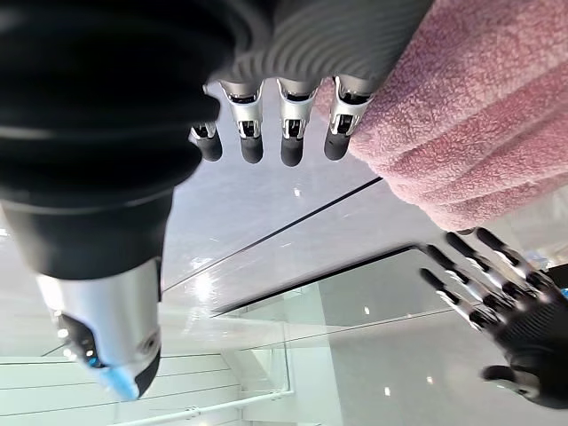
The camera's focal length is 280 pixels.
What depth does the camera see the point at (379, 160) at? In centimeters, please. 15.6
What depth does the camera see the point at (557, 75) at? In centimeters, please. 12.7
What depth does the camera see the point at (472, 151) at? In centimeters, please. 14.5
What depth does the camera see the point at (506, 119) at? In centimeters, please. 13.9
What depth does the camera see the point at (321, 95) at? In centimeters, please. 14.0
